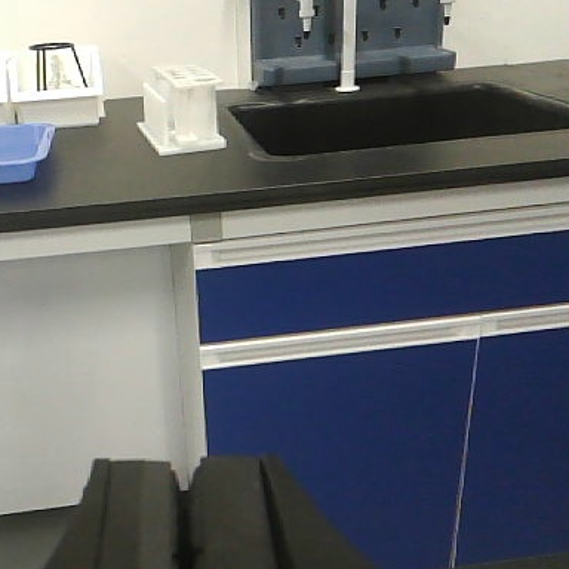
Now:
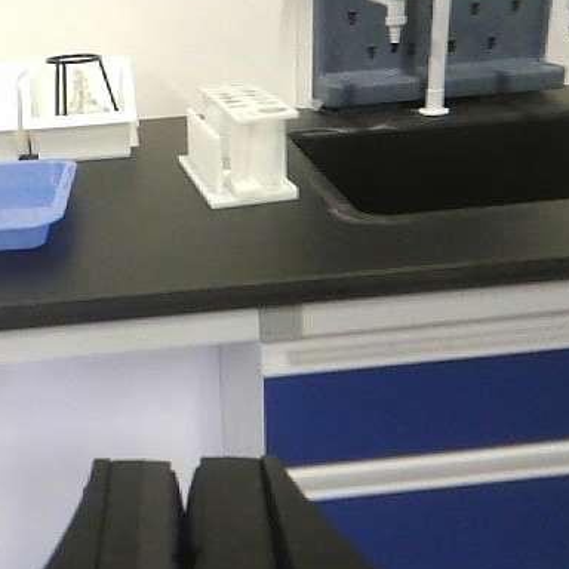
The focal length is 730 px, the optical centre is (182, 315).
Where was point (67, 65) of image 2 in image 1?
[46, 52]
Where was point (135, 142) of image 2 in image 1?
[102, 114]
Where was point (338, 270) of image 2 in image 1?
[245, 187]
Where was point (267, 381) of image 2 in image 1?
[198, 273]
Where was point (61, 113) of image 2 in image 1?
[42, 89]
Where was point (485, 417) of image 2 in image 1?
[360, 301]
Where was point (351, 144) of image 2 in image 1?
[279, 115]
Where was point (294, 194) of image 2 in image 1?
[222, 145]
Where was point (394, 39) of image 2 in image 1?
[306, 28]
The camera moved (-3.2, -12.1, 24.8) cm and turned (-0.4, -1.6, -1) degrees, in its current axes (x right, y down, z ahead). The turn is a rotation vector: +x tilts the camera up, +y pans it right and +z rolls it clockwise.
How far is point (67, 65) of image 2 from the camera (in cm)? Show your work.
Same point in image 1: (46, 52)
Lens distortion: small
Corrected for the turn = (46, 52) rotated by (0.4, 1.6, 1) degrees = (71, 45)
Shift in y = 45 - 65 = -20 px
Pixels from centre = 45 - 315 = -270 px
Depth = (focal length × move down - pixels from centre × move ahead) / shift = (730 × (-12.1) - (-270) × 24.8) / (-20) = (-8833 - (-6696)) / (-20) = -2137 / (-20) = 106.8 cm
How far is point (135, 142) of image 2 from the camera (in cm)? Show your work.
Same point in image 1: (102, 114)
Lens distortion: small
Corrected for the turn = (102, 114) rotated by (0.4, 1.6, 1) degrees = (126, 108)
Shift in y = 108 - 142 = -34 px
Pixels from centre = 108 - 315 = -207 px
Depth = (focal length × move down - pixels from centre × move ahead) / shift = (730 × (-12.1) - (-207) × 24.8) / (-34) = (-8833 - (-5133.6)) / (-34) = -3699.4 / (-34) = 108.8 cm
